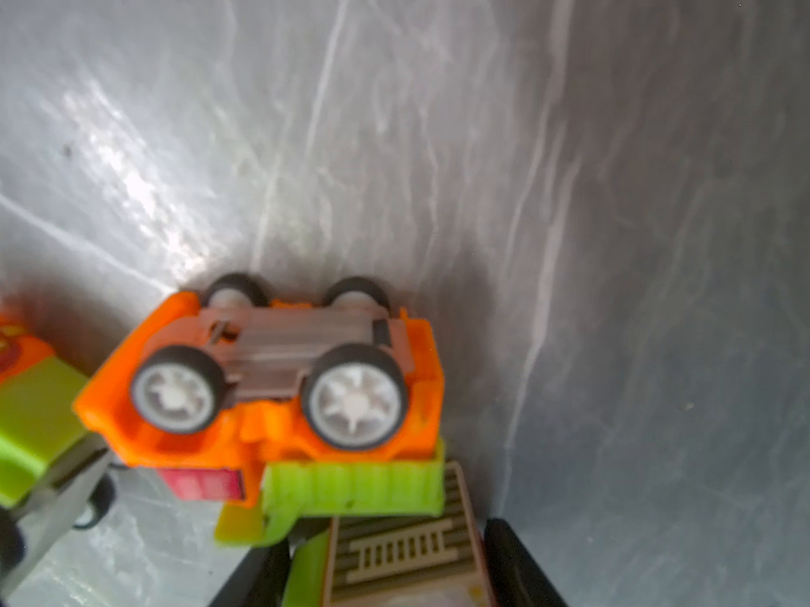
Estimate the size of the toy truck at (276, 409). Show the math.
Real size ≈ 4.7 cm
Edge pixels: (74, 408), (440, 410)
Size in the image = √((440 − 74)² + (410 − 408)²) = 366 px
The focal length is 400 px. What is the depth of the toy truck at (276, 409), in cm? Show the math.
Depth = focal length × real size ÷ size in the image = 400 × 4.7 ÷ 366 = 5.1 cm
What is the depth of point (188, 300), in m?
0.072
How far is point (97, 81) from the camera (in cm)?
6.1
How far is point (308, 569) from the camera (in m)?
0.081
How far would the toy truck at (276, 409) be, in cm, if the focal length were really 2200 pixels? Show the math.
Depth = focal length × real size ÷ size in the image = 2200 × 4.7 ÷ 366 = 28.3 cm
